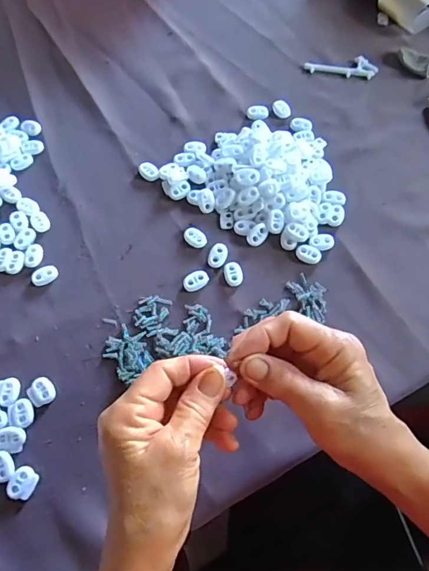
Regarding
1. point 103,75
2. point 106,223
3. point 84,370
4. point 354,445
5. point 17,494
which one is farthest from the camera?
point 103,75

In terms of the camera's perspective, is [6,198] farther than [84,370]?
Yes

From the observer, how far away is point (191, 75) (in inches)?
20.98

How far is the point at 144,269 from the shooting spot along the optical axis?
1.394ft

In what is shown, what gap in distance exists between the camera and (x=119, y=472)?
246 mm

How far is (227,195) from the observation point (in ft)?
1.46

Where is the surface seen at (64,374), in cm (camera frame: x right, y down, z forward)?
(-12.2, 7.3, 38.8)

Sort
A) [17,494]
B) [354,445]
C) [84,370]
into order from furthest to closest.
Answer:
1. [84,370]
2. [17,494]
3. [354,445]

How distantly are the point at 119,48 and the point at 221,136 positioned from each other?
190 mm

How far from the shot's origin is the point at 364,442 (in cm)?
26.2

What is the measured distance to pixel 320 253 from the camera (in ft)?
1.38

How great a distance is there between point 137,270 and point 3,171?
179 millimetres

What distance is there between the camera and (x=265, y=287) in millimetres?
411

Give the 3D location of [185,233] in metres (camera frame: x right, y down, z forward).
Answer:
(-0.027, -0.048, 0.437)

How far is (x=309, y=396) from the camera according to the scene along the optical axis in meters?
0.27

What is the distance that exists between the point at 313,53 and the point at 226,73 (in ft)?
0.35

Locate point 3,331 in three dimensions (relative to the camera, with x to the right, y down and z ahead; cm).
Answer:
(-17.8, 3.9, 40.4)

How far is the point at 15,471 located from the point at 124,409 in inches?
6.23

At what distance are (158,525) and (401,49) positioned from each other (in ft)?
1.77

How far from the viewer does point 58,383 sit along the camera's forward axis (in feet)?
1.26

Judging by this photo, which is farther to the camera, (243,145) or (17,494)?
(243,145)

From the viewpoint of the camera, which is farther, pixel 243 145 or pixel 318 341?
pixel 243 145

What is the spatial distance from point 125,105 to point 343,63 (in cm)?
25.0
